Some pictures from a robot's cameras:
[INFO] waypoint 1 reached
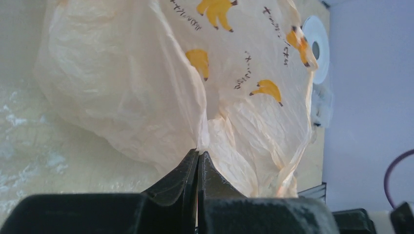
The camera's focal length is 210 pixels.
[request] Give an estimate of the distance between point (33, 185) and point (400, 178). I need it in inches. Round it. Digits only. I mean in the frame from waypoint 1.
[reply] 37
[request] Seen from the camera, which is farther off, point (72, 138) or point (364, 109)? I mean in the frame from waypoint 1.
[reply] point (364, 109)
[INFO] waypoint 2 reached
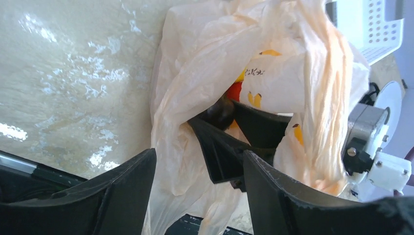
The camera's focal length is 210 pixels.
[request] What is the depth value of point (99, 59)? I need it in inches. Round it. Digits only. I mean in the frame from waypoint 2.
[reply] 10
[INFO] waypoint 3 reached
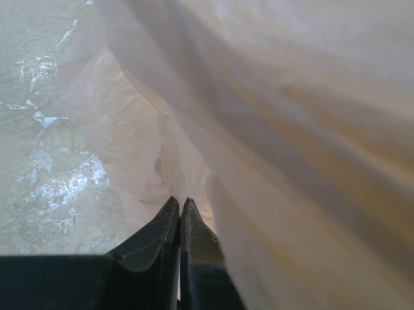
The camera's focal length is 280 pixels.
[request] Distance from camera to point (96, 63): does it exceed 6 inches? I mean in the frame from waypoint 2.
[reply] yes
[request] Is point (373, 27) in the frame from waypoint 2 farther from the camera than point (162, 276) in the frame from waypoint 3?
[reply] yes
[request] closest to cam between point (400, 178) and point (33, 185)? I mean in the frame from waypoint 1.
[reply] point (33, 185)
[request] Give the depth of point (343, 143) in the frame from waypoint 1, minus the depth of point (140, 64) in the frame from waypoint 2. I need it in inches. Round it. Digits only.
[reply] 21
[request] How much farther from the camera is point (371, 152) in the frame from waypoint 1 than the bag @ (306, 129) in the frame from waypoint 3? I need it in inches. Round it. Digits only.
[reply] 19
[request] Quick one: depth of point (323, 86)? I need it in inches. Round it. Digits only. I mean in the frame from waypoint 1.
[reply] 31
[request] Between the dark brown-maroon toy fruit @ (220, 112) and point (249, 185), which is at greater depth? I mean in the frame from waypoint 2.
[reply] dark brown-maroon toy fruit @ (220, 112)
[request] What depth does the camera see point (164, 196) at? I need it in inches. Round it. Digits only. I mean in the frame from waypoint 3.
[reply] 10
